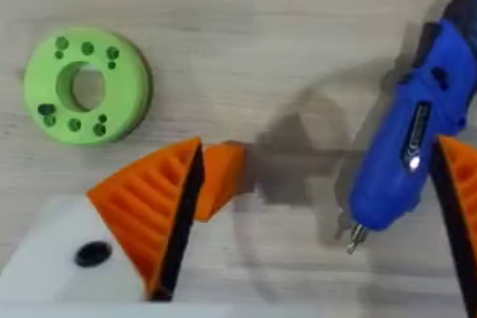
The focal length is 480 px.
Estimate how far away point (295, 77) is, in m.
0.36
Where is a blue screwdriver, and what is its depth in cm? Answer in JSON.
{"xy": [462, 41], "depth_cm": 32.2}
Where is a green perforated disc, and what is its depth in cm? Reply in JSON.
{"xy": [78, 47], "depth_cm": 34.9}
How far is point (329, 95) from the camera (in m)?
0.36
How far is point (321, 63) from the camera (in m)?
0.36
